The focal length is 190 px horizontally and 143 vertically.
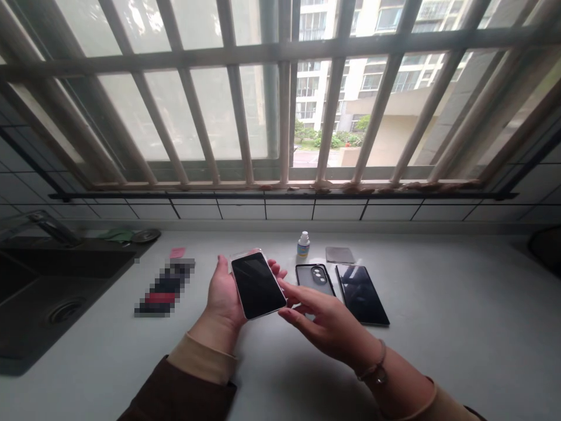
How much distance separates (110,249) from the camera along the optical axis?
0.55 meters

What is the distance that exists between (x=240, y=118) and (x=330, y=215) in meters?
0.44

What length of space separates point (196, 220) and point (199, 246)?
0.393 feet

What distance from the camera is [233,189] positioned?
55.8cm

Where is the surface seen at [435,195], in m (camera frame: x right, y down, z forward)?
(0.429, -0.055, 0.554)

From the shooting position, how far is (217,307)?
0.967ft

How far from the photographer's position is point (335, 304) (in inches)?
11.04

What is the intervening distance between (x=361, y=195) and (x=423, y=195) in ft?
0.54

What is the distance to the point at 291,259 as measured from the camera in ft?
1.74

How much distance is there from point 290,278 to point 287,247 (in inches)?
5.12

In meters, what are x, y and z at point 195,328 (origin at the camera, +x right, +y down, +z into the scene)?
(-0.129, 0.240, 0.276)

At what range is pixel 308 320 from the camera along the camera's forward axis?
271mm

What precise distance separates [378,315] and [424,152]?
75.6 centimetres

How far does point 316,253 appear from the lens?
549 mm

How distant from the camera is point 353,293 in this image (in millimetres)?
428

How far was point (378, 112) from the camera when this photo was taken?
1.376ft

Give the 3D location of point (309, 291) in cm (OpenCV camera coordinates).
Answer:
(4.5, 17.3, 30.3)
